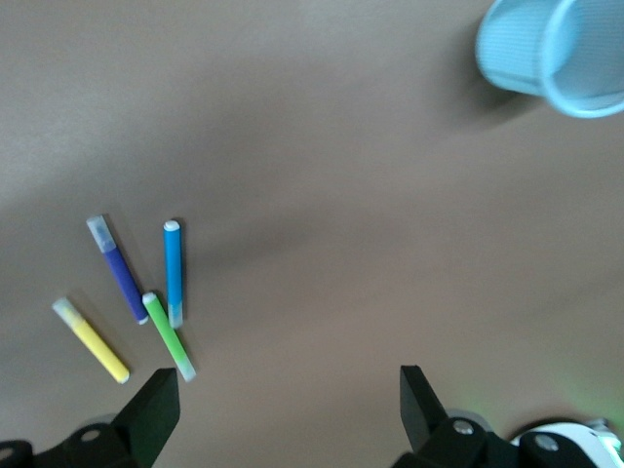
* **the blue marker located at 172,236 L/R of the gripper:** left
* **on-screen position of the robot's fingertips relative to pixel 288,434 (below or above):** above
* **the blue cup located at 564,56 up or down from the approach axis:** up
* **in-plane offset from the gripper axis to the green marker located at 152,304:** 0.166m left; 0.046m down
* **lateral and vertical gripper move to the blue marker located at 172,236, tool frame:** 0.129m left; 0.034m up
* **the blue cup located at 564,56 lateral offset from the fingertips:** 0.221m right
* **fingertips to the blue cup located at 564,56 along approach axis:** 0.170m
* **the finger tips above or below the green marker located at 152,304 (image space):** below
